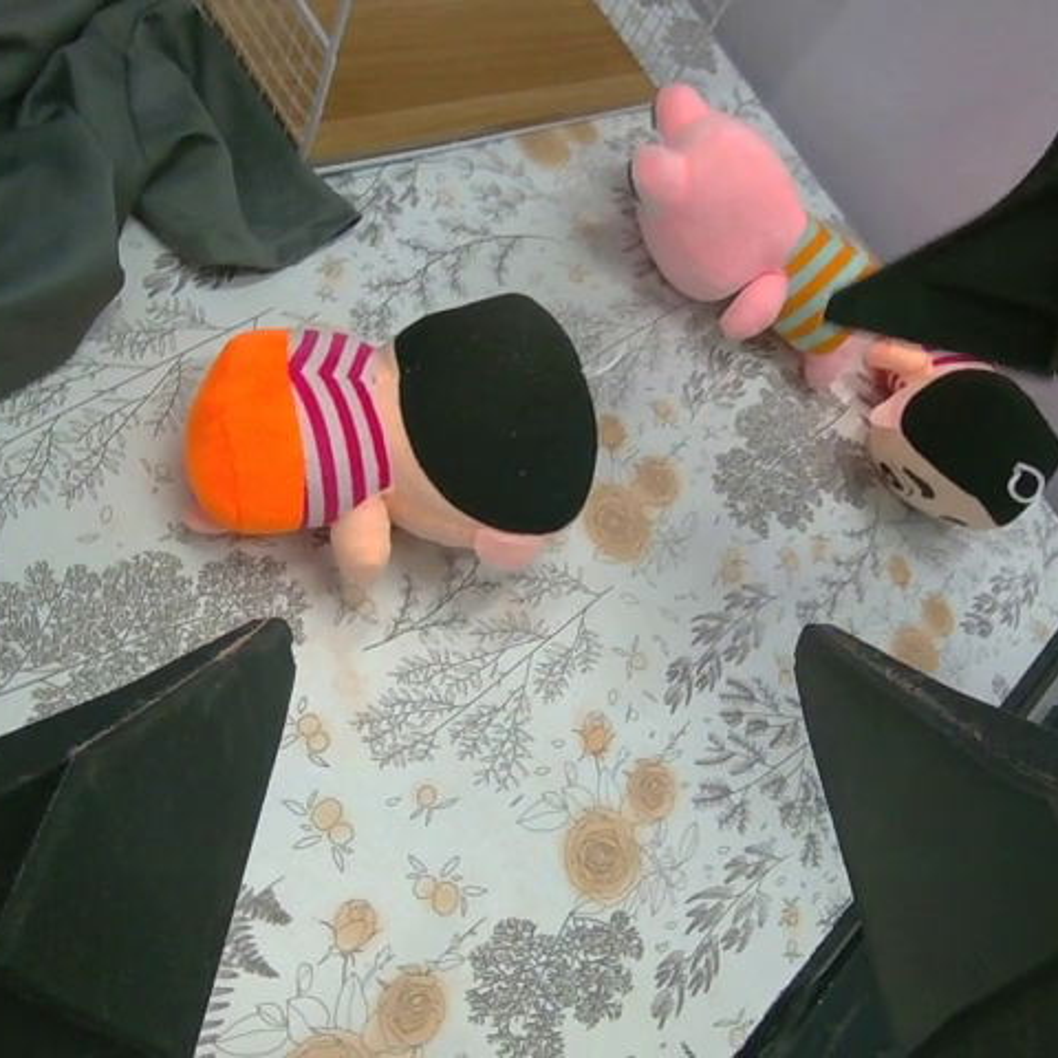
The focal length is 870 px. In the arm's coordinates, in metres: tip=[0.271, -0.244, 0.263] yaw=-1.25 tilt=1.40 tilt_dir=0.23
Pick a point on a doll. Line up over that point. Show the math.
Doll: at (452, 435)
Going straight down, the gripper lands at: (266, 839)
Error right in the image ~ 0.034 m
Error up in the image ~ 0.147 m
Image right, in the arm's axes = (cos(yaw), sin(yaw)) = (cos(-1.25), sin(-1.25)) = (0.315, -0.949)
Image up, in the arm's axes = (-sin(yaw), cos(yaw)) = (0.949, 0.315)
Move = error right * image right + error up * image up = 0.034 * (0.315, -0.949) + 0.147 * (0.949, 0.315) = (0.150, 0.014) m
Target = tip + move = (0.271, -0.244) + (0.150, 0.014) = (0.421, -0.230) m
Distance to move = sqrt(0.150**2 + 0.014**2) = 0.151 m
Already lined up (within 0.02 m)? 0.151 >= 0.02, so no
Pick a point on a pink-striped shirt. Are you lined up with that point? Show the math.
Pink-striped shirt: at (340, 428)
Going straight down, the gripper lands at: (266, 839)
Error right in the image ~ -0.010 m, after correcting for the viewing angle (in raw pixels, the point is right of the landing spot)
Error up in the image ~ 0.141 m
Image right, in the arm's axes = (cos(yaw), sin(yaw)) = (cos(-1.25), sin(-1.25)) = (0.315, -0.949)
Image up, in the arm's axes = (-sin(yaw), cos(yaw)) = (0.949, 0.315)
Move = error right * image right + error up * image up = -0.010 * (0.315, -0.949) + 0.141 * (0.949, 0.315) = (0.131, 0.054) m
Target = tip + move = (0.271, -0.244) + (0.131, 0.054) = (0.402, -0.190) m
Distance to move = sqrt(0.131**2 + 0.054**2) = 0.142 m
Lined up (within 0.02 m)? 0.142 >= 0.02, so no
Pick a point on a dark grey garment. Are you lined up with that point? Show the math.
Dark grey garment: at (27, 122)
Going straight down, the gripper lands at: (266, 839)
Error right in the image ~ -0.158 m
Error up in the image ~ 0.286 m
Image right, in the arm's axes = (cos(yaw), sin(yaw)) = (cos(-1.25), sin(-1.25)) = (0.315, -0.949)
Image up, in the arm's axes = (-sin(yaw), cos(yaw)) = (0.949, 0.315)
Move = error right * image right + error up * image up = -0.158 * (0.315, -0.949) + 0.286 * (0.949, 0.315) = (0.222, 0.240) m
Target = tip + move = (0.271, -0.244) + (0.222, 0.240) = (0.493, -0.004) m
Distance to move = sqrt(0.222**2 + 0.240**2) = 0.327 m
Lined up (within 0.02 m)? 0.327 >= 0.02, so no
